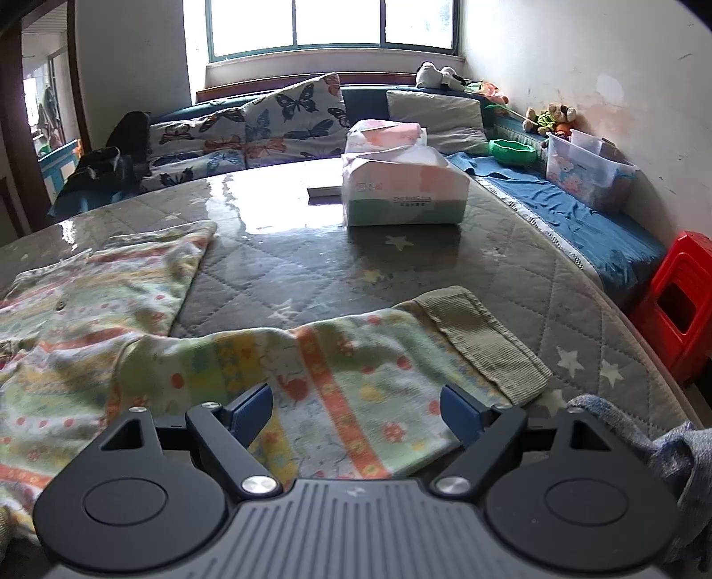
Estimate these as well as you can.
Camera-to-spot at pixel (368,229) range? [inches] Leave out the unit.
12.8
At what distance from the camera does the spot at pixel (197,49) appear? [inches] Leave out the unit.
61.8
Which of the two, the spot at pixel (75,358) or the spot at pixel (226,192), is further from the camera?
spot at pixel (226,192)
